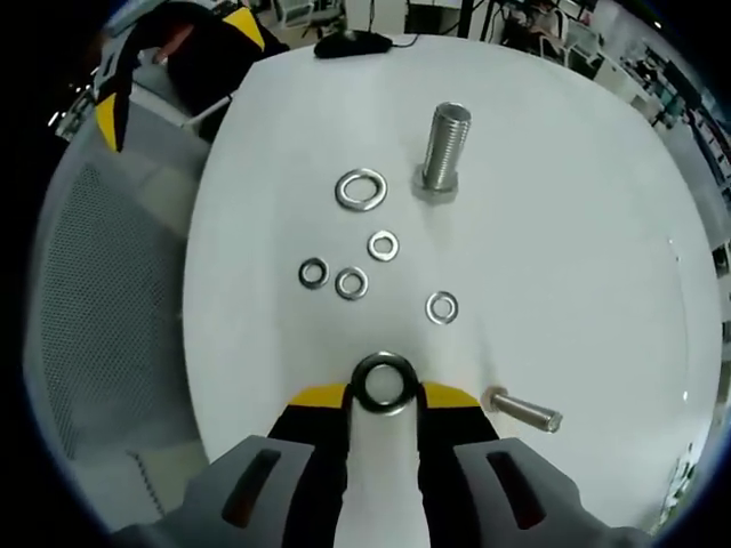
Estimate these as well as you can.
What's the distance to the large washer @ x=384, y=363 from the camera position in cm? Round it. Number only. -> 12
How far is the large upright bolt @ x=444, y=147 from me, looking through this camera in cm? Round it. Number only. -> 11
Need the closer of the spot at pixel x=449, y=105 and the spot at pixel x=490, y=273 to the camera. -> spot at pixel x=449, y=105
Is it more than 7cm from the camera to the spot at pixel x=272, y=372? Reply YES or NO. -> YES.
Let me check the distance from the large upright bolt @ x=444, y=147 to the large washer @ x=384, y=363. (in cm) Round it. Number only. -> 12
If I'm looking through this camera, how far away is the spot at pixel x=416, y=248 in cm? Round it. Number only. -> 15
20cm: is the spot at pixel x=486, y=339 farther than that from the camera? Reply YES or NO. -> NO.
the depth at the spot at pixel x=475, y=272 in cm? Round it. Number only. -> 14
